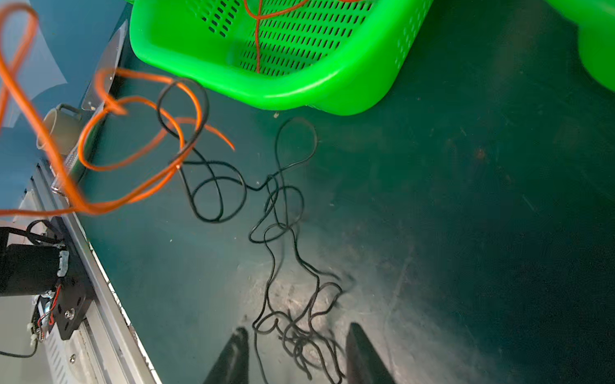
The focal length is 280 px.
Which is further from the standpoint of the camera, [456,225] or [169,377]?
[169,377]

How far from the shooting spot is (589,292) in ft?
0.473

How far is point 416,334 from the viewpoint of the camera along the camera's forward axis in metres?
0.173

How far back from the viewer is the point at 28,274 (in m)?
0.347

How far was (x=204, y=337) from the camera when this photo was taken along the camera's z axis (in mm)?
247

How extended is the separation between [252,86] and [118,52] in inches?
18.62

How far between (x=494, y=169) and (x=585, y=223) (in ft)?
0.151

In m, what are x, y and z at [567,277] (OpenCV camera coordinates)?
(0.130, 0.040, 0.149)

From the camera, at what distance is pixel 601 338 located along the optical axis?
5.48 inches

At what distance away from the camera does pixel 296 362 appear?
20.3 centimetres

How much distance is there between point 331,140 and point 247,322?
158mm

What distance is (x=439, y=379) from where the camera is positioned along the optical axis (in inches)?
6.42

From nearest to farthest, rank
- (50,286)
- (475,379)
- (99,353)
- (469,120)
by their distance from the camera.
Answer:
1. (475,379)
2. (469,120)
3. (99,353)
4. (50,286)

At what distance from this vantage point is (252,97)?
0.470 ft

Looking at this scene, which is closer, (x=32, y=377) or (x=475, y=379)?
(x=475, y=379)

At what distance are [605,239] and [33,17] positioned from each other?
807 millimetres

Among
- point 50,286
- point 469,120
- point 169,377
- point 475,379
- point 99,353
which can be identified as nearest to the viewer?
point 475,379

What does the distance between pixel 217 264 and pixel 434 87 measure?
228 mm

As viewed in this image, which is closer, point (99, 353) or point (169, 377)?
point (169, 377)

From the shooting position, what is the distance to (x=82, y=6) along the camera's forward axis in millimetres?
522

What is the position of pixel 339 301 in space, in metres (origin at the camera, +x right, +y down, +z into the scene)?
(0.022, 0.071, 0.198)

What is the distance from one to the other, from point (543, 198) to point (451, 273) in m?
0.061

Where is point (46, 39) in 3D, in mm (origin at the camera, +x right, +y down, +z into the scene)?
(-516, -281, 504)
